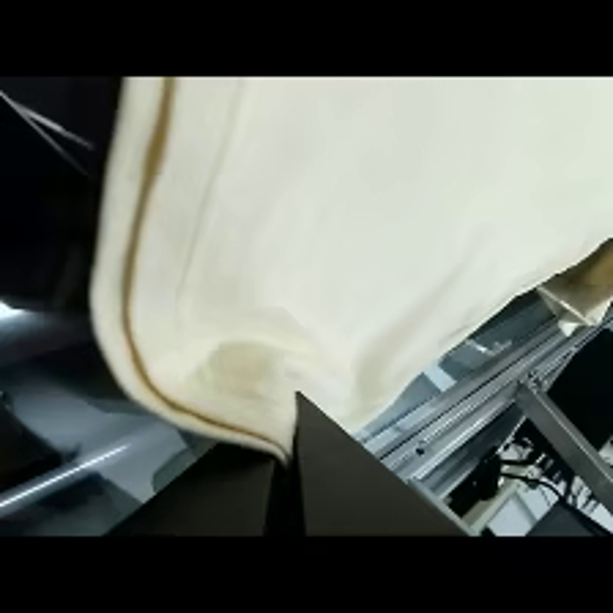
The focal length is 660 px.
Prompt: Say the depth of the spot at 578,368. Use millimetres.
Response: roughly 640 mm

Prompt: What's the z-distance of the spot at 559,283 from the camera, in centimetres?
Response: roughly 45.6 cm

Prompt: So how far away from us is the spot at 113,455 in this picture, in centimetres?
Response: roughly 18.6 cm

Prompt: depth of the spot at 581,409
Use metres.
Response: roughly 0.640 m

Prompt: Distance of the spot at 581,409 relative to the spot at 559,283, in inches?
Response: roughly 9.4 in

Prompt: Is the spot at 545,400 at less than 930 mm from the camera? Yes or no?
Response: yes

